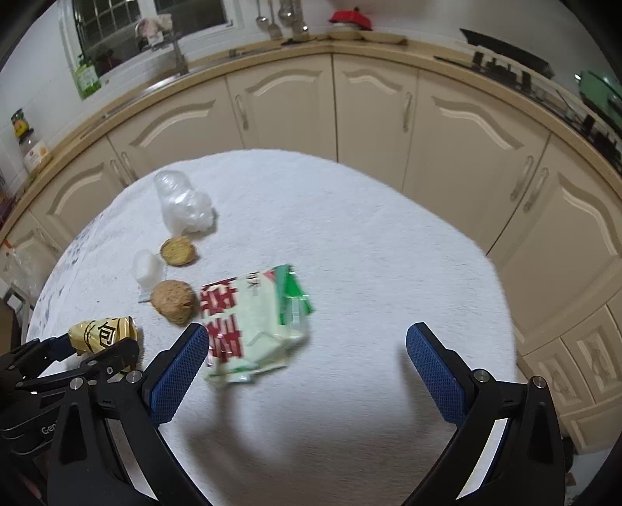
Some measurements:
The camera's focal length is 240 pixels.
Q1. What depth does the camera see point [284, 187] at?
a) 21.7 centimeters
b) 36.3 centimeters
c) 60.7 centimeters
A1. a)

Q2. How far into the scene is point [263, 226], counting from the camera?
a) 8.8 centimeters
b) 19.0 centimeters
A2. b)

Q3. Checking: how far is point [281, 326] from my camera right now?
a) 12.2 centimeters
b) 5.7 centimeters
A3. a)

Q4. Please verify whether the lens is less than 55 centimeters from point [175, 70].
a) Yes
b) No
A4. b)

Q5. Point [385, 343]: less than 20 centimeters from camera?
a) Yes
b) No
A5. a)

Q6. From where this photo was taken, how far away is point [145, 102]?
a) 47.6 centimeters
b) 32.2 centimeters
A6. a)

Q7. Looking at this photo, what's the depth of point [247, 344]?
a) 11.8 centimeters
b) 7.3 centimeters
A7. a)

